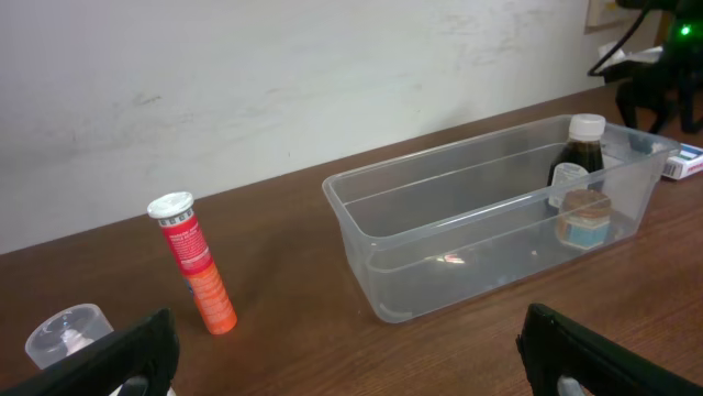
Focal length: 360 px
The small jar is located 32 centimetres from the end effector's fingertips.
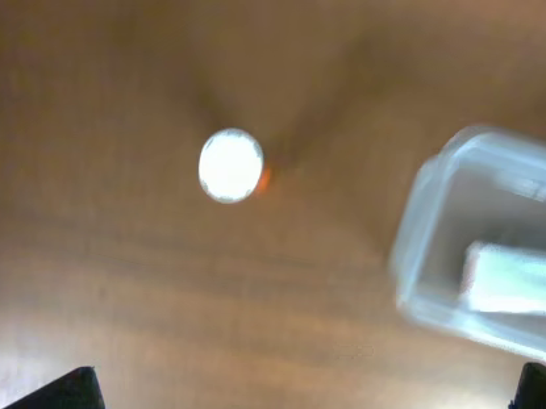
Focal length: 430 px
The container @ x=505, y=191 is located 34 centimetres from the end effector's fingertips.
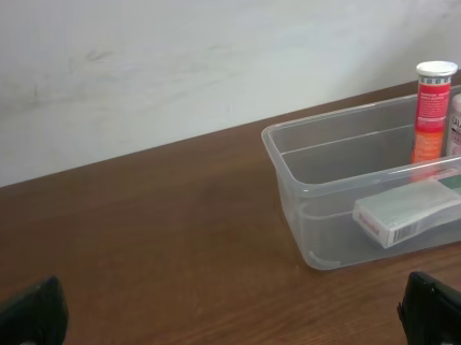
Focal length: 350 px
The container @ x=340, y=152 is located 33 centimetres from the end effector's fingertips.
